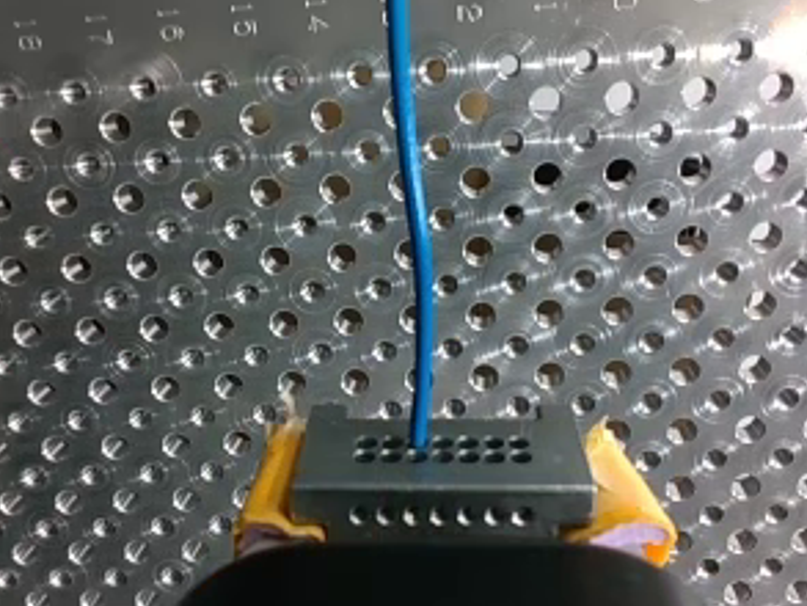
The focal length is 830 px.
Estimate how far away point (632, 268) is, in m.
0.239
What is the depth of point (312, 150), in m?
0.232
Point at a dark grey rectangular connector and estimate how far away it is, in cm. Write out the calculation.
Pixel: (497, 483)
Edges: (298, 472), (590, 472)
Span in the image = 590 - 298 = 292 px
Real span ≈ 4.2 cm
Distance from the camera = focal length × real span / span in the image = 830 × 4.2 / 292 = 11.9 cm
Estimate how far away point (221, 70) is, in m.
0.226
